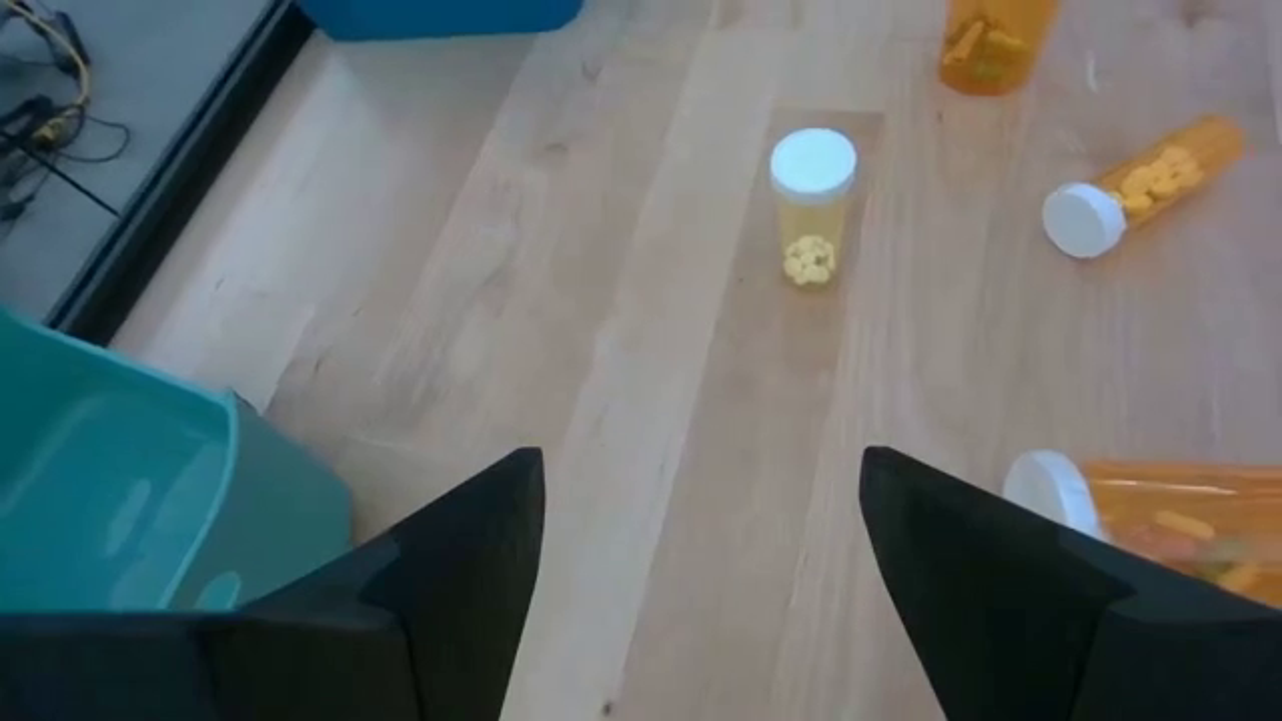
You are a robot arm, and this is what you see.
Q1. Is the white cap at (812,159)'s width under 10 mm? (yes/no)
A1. No

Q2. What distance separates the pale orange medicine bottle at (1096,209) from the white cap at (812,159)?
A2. Close to 100 mm.

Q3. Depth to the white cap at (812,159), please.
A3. Roughly 203 mm from the viewpoint.

